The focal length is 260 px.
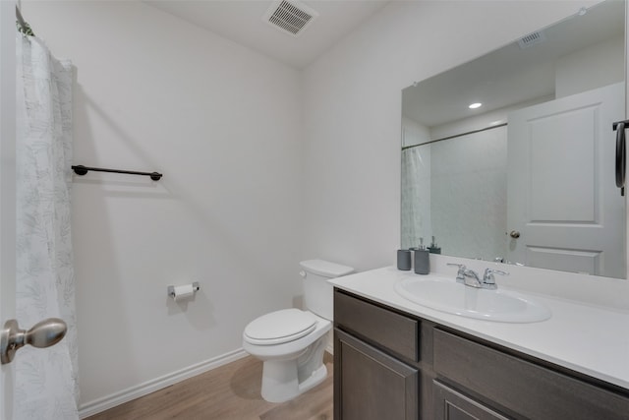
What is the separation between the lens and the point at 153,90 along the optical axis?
1.67 metres

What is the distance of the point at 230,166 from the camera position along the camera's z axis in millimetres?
1980

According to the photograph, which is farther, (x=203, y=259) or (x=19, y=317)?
(x=203, y=259)

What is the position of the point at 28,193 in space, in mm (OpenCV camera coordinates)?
(-1124, -66, 1012)

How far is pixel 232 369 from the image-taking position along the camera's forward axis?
6.15ft

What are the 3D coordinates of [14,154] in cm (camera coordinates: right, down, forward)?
(-57, -10, 48)

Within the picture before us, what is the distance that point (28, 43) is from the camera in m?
1.09

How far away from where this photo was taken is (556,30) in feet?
3.40

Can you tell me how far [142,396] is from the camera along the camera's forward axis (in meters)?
1.60

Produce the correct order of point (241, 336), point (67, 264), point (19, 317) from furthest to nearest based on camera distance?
1. point (241, 336)
2. point (67, 264)
3. point (19, 317)

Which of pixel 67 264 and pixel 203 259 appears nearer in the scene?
pixel 67 264

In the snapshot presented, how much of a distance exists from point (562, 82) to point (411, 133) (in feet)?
2.15

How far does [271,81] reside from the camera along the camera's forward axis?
2.21 meters

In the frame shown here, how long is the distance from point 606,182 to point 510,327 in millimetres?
677

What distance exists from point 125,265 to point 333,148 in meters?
1.62

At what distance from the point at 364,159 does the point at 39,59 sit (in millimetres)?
1717

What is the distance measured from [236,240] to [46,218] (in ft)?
3.56

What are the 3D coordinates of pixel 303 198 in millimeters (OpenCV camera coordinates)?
(-105, -110, 2398)

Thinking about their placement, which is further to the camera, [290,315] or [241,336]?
[241,336]

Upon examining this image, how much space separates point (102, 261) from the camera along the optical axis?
1.50 metres

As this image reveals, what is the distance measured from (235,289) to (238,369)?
560 mm

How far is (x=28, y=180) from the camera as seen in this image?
3.36 feet

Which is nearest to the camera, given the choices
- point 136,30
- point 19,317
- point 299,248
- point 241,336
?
point 19,317
